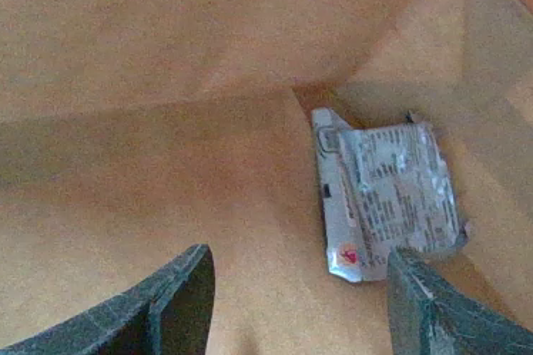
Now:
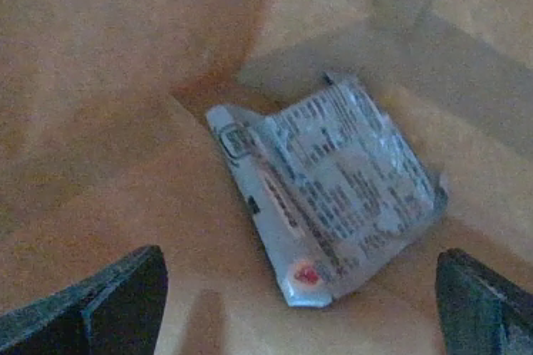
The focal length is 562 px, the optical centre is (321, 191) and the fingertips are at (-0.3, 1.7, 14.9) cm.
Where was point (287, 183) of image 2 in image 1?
[353, 184]
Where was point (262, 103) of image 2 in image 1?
[349, 117]
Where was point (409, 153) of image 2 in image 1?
[451, 196]
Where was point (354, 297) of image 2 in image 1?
[376, 284]
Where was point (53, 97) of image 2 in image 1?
[231, 67]
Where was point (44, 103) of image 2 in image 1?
[225, 69]
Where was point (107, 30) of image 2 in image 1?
[283, 35]
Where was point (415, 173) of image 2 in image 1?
[449, 212]
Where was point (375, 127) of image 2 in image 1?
[433, 167]
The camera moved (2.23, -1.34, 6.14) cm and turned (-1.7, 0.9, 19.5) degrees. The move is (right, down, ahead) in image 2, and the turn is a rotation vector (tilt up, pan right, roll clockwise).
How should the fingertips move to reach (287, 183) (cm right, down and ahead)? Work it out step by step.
In image 1: (353, 184)
Lens distortion: small
Corrected for the turn = (353, 184) rotated by (1.7, -0.9, -19.5) degrees = (337, 159)
Parallax in x = 337 − 287 = 50 px
Pixels from centre = 337 − 321 = 16 px
Depth = (focal length × move right − pixels from centre × move ahead) / parallax = (562 × 2.23 − 16 × 6.14) / 50 = (1253.26 − 98.24) / 50 = 1155.02 / 50 = 23.1 cm
Right of the camera = (x − centre x) × depth / focal length = (287 − 321) × 23.1 / 562 = -1.4 cm
Down from the camera = (y − centre y) × depth / focal length = (183 − 191) × 23.1 / 562 = -0.3 cm
From the fingertips = (right, down, depth) − fingertips = (-1.4, -0.3, 23.1) − (-0.3, 1.7, 14.9) = (-1.1, -2.0, 8.2) cm
Between the fingers? no
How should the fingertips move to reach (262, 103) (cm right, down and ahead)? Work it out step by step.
In image 1: (349, 117)
Lens distortion: small
Corrected for the turn = (349, 117) rotated by (1.7, -0.9, -19.5) degrees = (311, 97)
Parallax in x = 311 − 262 = 49 px
Pixels from centre = 311 − 321 = -10 px
Depth = (focal length × move right − pixels from centre × move ahead) / parallax = (562 × 2.23 − (-10) × 6.14) / 49 = (1253.26 − (-61.4)) / 49 = 1314.66 / 49 = 26.8 cm
Right of the camera = (x − centre x) × depth / focal length = (262 − 321) × 26.8 / 562 = -2.8 cm
Down from the camera = (y − centre y) × depth / focal length = (103 − 191) × 26.8 / 562 = -4.2 cm
From the fingertips = (right, down, depth) − fingertips = (-2.8, -4.2, 26.8) − (-0.3, 1.7, 14.9) = (-2.5, -5.9, 11.9) cm
Between the fingers? no
